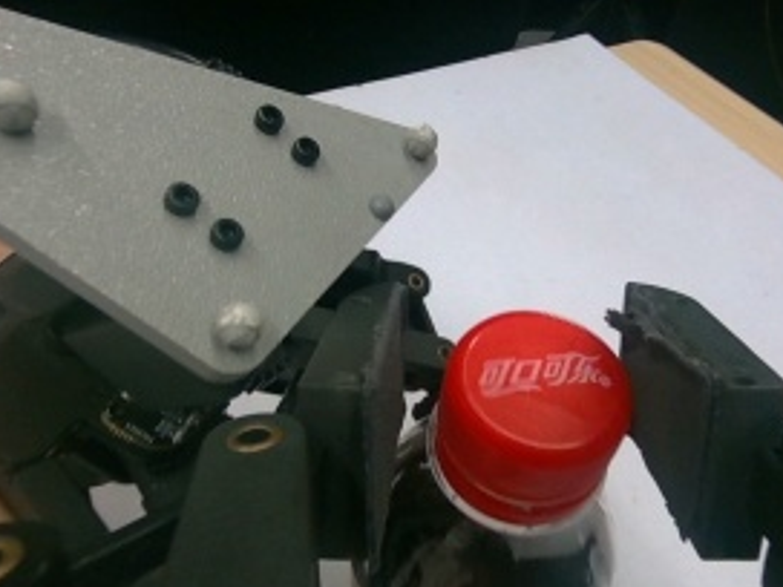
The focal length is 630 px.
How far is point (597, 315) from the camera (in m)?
0.370
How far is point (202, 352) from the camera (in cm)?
6.5
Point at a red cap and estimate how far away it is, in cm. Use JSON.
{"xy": [531, 421], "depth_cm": 9.8}
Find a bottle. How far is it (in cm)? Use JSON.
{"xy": [490, 571], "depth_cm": 11.3}
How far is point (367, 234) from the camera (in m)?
0.083
